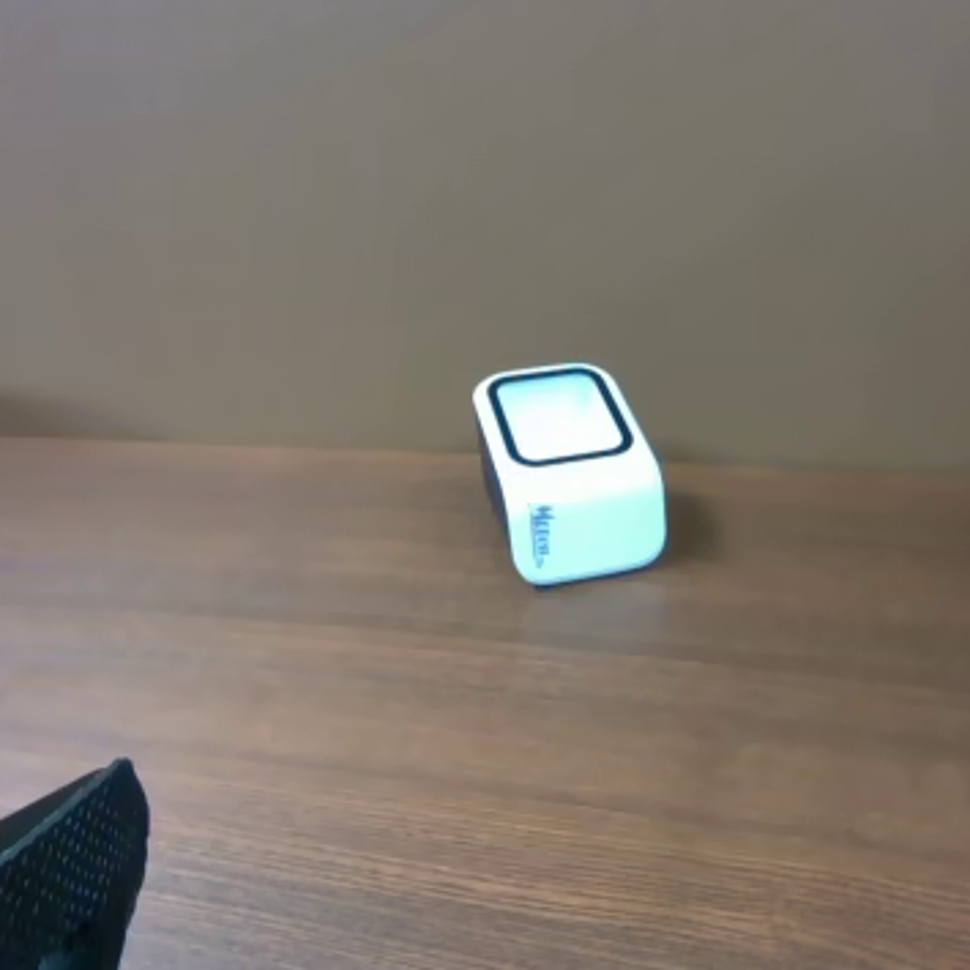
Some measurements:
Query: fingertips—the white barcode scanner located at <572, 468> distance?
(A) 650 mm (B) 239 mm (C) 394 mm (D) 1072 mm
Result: (C) 394 mm
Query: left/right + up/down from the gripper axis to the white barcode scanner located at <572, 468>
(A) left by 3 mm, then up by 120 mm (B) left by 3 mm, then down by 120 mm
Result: (B) left by 3 mm, then down by 120 mm
